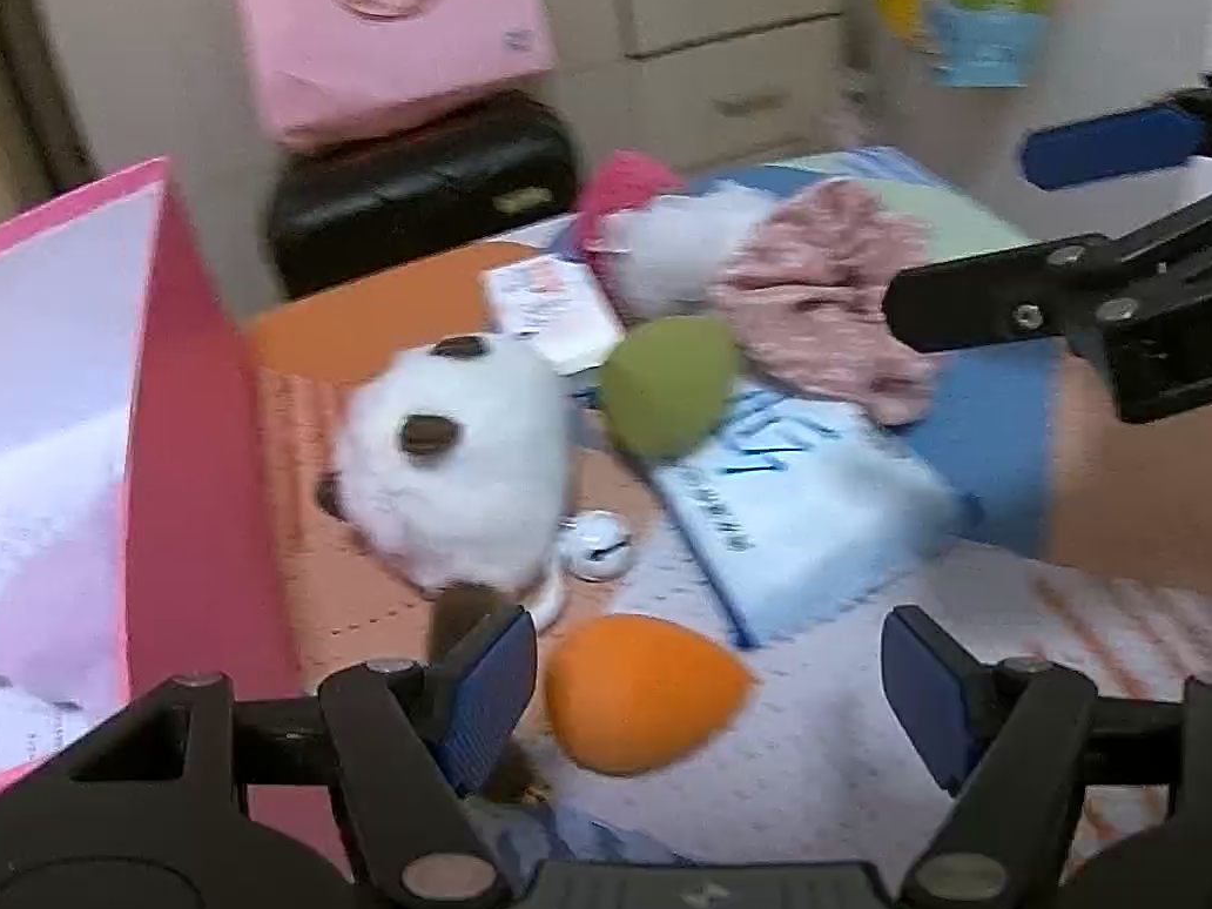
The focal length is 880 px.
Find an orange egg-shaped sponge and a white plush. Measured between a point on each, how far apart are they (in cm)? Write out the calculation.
Orange egg-shaped sponge: at (640, 692), depth: about 20.3 cm
White plush: at (477, 512), depth: about 23.5 cm
Difference across the image: about 6.1 cm
Depth difference = 23.5 - 20.3 = 3.2 cm
Straight-line distance = sqrt(difference across the image^2 + depth difference^2) = sqrt(6.1^2 + 3.2^2) = 6.9 cm
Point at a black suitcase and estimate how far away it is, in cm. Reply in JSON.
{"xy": [352, 210], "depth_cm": 82.8}
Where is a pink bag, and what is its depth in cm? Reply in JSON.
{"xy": [392, 4], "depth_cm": 80.9}
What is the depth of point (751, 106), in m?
1.226
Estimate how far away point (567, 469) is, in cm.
26.8
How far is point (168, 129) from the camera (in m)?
0.861
